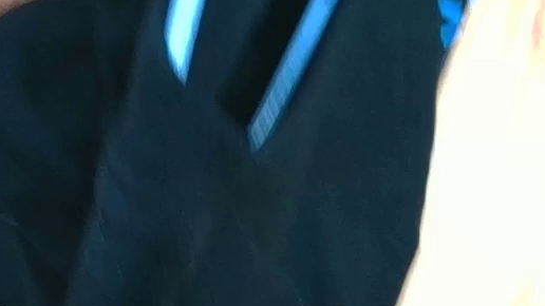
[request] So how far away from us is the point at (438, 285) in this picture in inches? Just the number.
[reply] 14.4
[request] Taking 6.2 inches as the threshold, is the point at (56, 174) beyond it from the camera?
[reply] yes
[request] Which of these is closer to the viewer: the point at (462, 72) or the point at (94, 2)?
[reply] point at (94, 2)
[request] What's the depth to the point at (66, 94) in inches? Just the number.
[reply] 12.5
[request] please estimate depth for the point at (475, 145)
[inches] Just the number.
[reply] 15.1
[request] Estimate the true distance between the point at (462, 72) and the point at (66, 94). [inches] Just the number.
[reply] 8.2
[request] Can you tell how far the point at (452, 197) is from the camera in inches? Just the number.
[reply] 14.9
